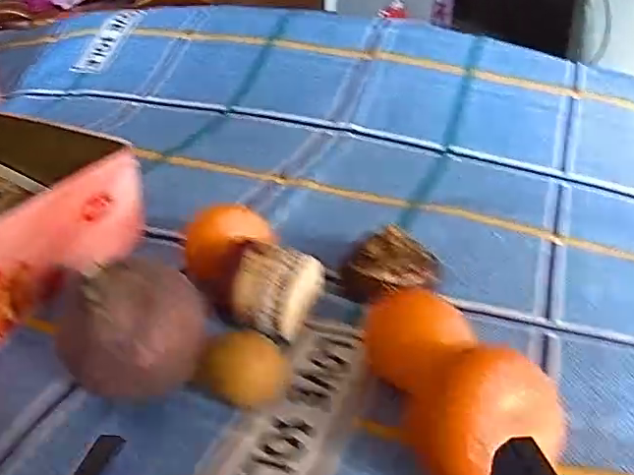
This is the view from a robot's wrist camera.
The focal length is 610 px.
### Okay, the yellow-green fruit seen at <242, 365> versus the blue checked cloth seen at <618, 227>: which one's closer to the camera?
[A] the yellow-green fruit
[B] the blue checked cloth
[A]

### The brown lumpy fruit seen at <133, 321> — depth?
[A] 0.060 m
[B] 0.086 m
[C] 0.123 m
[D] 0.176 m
[D]

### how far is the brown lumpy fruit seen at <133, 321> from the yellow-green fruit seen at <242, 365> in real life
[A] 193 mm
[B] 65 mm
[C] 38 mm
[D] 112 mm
[C]

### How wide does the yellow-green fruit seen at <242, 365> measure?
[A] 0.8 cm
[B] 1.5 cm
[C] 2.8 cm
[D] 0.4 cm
[C]

